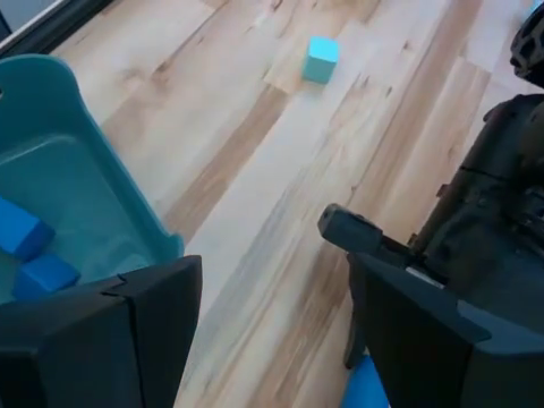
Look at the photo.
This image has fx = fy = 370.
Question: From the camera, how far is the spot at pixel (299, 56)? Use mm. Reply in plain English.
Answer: From where the picture was taken, the spot at pixel (299, 56) is about 406mm away.

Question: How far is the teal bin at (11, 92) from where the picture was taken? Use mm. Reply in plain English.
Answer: In this image, the depth of the teal bin at (11, 92) is roughly 256mm.

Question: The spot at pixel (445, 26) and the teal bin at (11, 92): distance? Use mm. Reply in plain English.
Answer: Measured in 3D, the distance from the spot at pixel (445, 26) to the teal bin at (11, 92) is 482mm.

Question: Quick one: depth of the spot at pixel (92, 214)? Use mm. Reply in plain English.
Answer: Judging by eye, the spot at pixel (92, 214) is 286mm from the camera.

